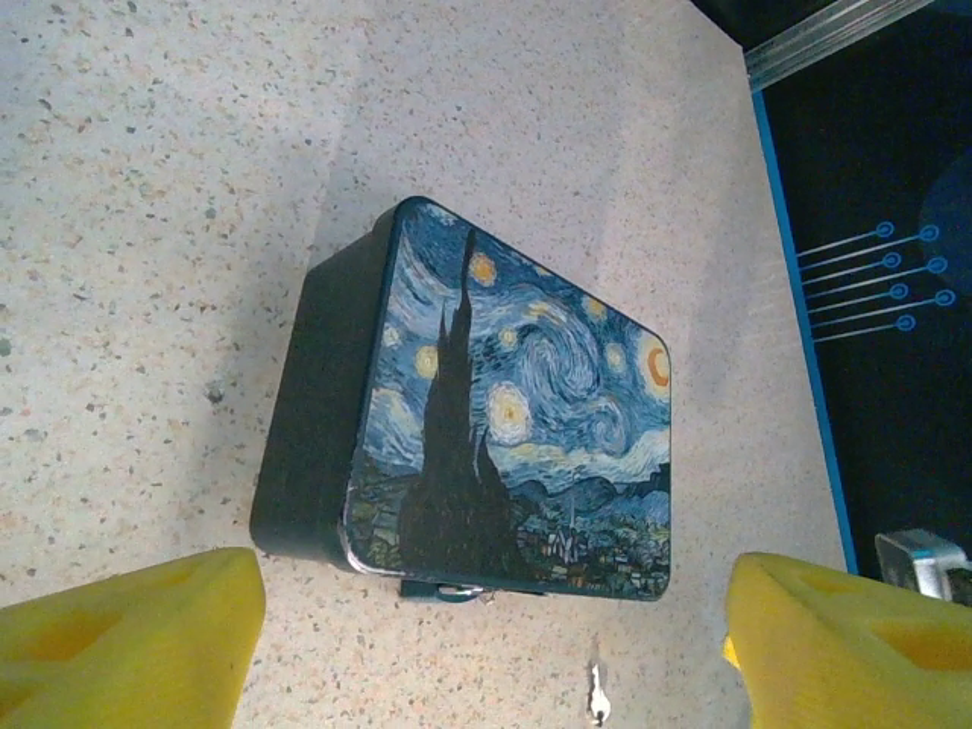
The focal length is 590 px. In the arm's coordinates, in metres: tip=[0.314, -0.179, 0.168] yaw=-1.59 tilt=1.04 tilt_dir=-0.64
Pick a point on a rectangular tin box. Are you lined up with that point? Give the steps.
Rectangular tin box: pixel (517, 426)
Spot straight below the gripper: (176, 560)
Gap right in the image ≈ 0.090 m
Gap up in the image ≈ 0.049 m
Image right, in the arm's axes = (cos(yaw), sin(yaw)) = (cos(-1.59), sin(-1.59)) = (-0.019, -1.000)
Image up, in the arm's axes = (-sin(yaw), cos(yaw)) = (1.000, -0.019)
Move = gap right · image right + gap up · image up = 0.090 · (-0.019, -1.000) + 0.049 · (1.000, -0.019) = (0.047, -0.091) m
Target = tip + move = (0.314, -0.179) + (0.047, -0.091) = (0.361, -0.270) m
Distance to move = √(0.047² + (-0.091)²) = 0.102 m
Lined up (within 0.02 m)? 0.102 ≥ 0.02, so no
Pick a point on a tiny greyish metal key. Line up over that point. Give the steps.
Tiny greyish metal key: pixel (599, 697)
Spot straight below the gripper: (176, 560)
Gap right in the image ≈ 0.236 m
Gap up in the image ≈ -0.076 m
Image right, in the arm's axes = (cos(yaw), sin(yaw)) = (cos(-1.59), sin(-1.59)) = (-0.019, -1.000)
Image up, in the arm's axes = (-sin(yaw), cos(yaw)) = (1.000, -0.019)
Move = gap right · image right + gap up · image up = 0.236 · (-0.019, -1.000) + (-0.076) · (1.000, -0.019) = (-0.080, -0.235) m
Target = tip + move = (0.314, -0.179) + (-0.080, -0.235) = (0.234, -0.414) m
Distance to move = √((-0.080)² + (-0.235)²) = 0.248 m
Already lined up (within 0.02 m)? 0.248 ≥ 0.02, so no
